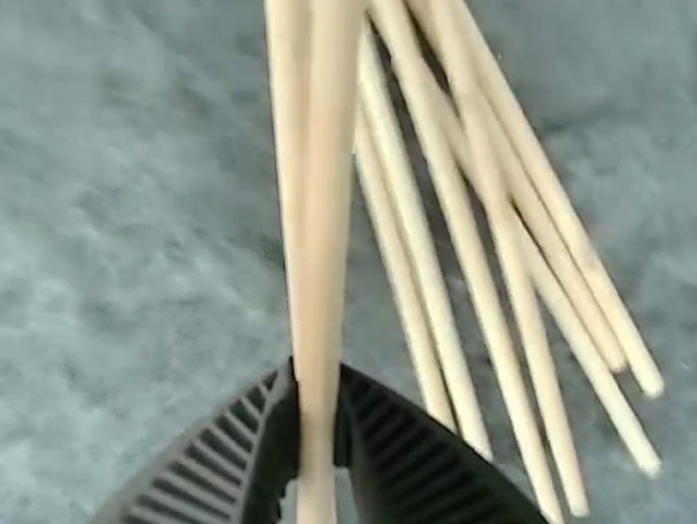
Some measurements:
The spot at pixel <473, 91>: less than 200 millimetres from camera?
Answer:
yes
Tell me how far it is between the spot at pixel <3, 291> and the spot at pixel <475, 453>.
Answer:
133 millimetres
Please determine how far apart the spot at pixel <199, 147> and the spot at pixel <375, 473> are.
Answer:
102 millimetres
